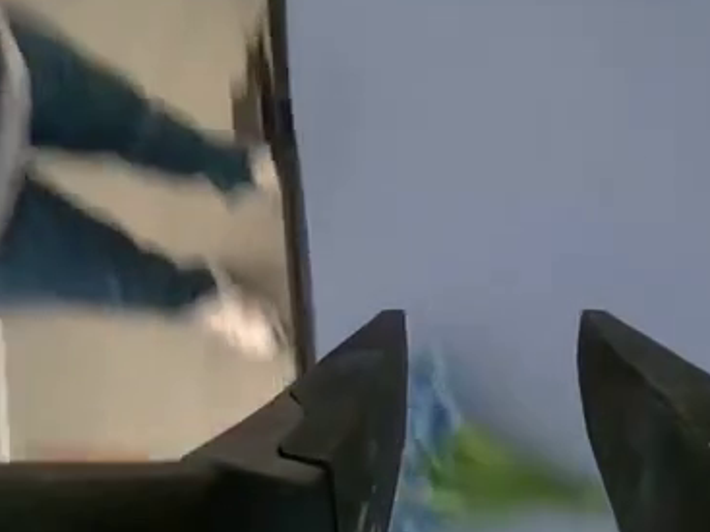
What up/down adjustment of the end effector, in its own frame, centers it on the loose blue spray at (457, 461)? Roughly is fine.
23 centimeters down
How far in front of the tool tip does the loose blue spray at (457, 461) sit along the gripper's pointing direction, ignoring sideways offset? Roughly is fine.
24 centimeters
